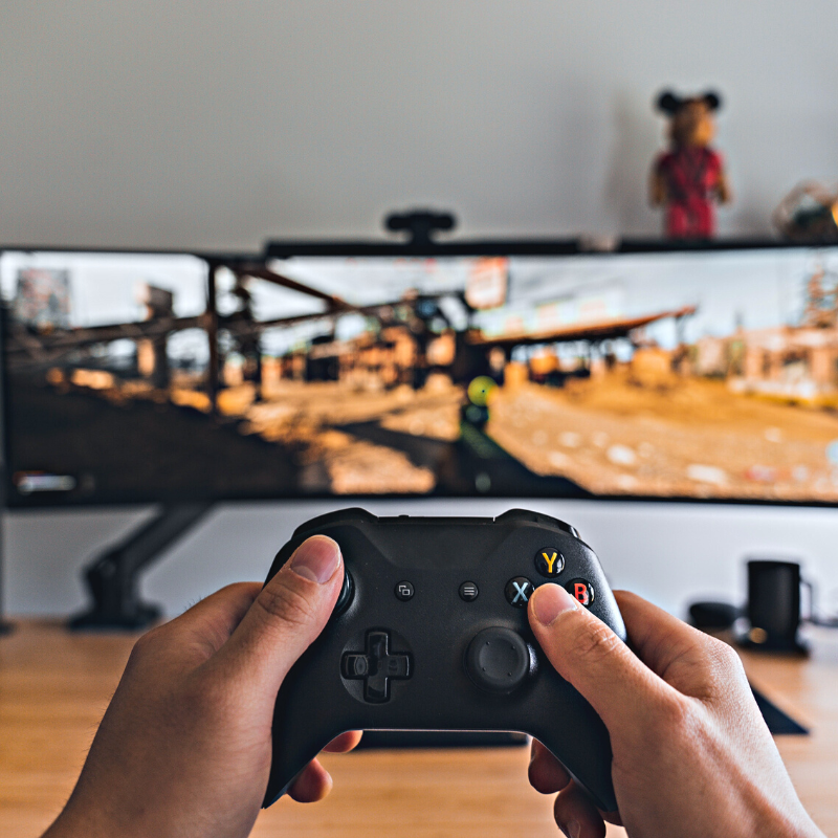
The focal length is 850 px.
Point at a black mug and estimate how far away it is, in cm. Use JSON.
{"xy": [774, 604], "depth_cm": 115.3}
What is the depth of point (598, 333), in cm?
118.9
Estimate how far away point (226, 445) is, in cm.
118.6
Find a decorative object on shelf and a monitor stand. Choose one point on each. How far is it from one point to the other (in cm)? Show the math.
Decorative object on shelf: pixel (689, 168), depth ≈ 132.9 cm
Monitor stand: pixel (127, 571), depth ≈ 122.3 cm
Difference across the image ≈ 103.7 cm
Depth difference = 132.9 − 122.3 = 10.6 cm
Total distance = √(difference across the image² + depth difference²) = √(103.7² + 10.6²) = 104.2 cm
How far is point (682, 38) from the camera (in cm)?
138.4
